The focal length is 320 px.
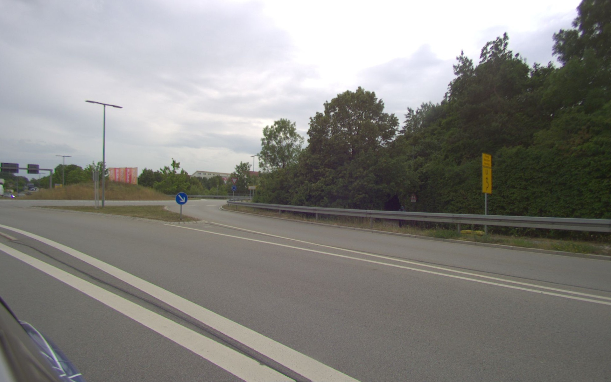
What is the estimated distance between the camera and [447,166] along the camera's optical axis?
2005 centimetres

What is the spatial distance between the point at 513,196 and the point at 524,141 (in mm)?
4627

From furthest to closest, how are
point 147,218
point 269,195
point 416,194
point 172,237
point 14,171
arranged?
point 14,171, point 416,194, point 269,195, point 147,218, point 172,237

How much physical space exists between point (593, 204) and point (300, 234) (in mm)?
10589

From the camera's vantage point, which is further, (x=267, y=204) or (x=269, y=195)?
(x=269, y=195)

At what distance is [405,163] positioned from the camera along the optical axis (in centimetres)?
1868

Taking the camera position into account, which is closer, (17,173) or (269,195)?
(269,195)

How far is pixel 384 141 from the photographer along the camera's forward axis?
2226 cm

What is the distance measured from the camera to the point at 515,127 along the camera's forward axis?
17272mm

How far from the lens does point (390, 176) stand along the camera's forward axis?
18763 millimetres

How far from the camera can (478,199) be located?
1619 centimetres

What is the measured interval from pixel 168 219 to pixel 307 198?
325 inches

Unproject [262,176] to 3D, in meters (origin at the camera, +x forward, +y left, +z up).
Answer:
(32.72, 3.94, 1.37)

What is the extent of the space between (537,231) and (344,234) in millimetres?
8941

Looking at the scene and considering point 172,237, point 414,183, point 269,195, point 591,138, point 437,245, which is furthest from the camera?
point 269,195

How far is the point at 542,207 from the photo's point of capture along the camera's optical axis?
516 inches

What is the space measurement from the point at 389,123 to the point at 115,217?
57.7ft

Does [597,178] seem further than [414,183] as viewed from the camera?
No

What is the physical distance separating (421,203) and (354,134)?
28.5ft

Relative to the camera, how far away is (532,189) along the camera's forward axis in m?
13.4

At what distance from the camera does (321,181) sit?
19.1 meters

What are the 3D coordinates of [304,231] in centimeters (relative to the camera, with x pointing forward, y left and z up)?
(1241, -13, -158)

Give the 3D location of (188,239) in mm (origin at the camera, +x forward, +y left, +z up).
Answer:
(9899, 3509, -1490)
